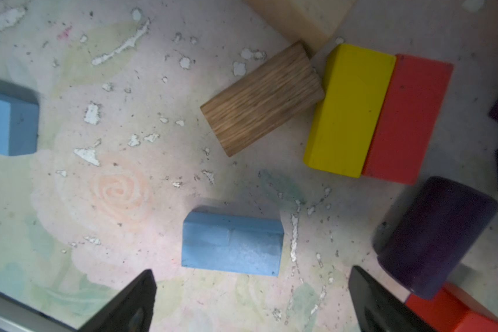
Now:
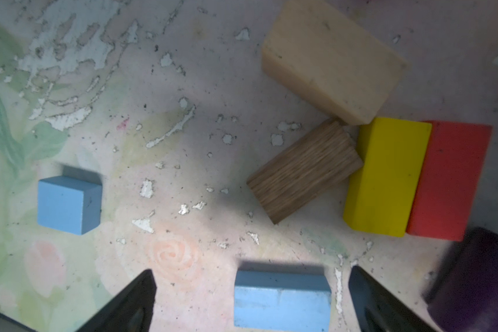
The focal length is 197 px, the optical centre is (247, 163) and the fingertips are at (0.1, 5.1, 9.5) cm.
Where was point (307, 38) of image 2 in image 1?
out of view
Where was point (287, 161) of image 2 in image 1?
[245, 85]
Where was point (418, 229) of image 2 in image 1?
[374, 170]
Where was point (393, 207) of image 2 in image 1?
[351, 145]
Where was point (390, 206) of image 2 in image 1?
[348, 143]
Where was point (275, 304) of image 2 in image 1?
[225, 244]
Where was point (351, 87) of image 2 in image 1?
out of view
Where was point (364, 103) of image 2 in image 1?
[326, 11]
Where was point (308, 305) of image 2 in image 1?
[259, 246]
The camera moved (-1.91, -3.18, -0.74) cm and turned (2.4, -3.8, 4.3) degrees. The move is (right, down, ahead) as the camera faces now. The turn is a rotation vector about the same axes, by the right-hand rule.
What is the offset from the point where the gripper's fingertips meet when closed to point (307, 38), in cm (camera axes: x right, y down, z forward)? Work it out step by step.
Match in image 1: out of view, so can't triangulate
Depth by eye ≈ 8.6 cm
Right of the camera ≈ 2.6 cm
Down from the camera ≈ -5.1 cm
Offset = (right, down, depth) − fingertips = (2.6, -5.1, 8.6) − (0.1, 5.1, 9.5) = (2.5, -10.2, -0.9) cm
Between the fingers? no
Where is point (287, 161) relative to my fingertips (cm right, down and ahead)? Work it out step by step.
Match in image 1: (245, 85)
Lens distortion: small
With the camera's turn undone = (245, 85) rotated by (-2.4, 3.8, -4.3) degrees = (253, 94)
Parallax in y = 94 − 161 = -67 px
Pixels from centre = 94 − 163 = -69 px
Depth = (focal length × move down − pixels from centre × move ahead) / parallax = (197 × (-3.18) − (-69) × (-0.74)) / (-67) = (-626.46 − 51.06) / (-67) = -677.52 / (-67) = 10.1 cm
Right of the camera = (x − centre x) × depth / focal length = (287 − 247) × 10.1 / 197 = 2.1 cm
Down from the camera = (y − centre y) × depth / focal length = (161 − 163) × 10.1 / 197 = -0.1 cm
Offset = (right, down, depth) − fingertips = (2.1, -0.1, 10.1) − (0.1, 5.1, 9.5) = (2.0, -5.2, 0.6) cm
Between the fingers? no
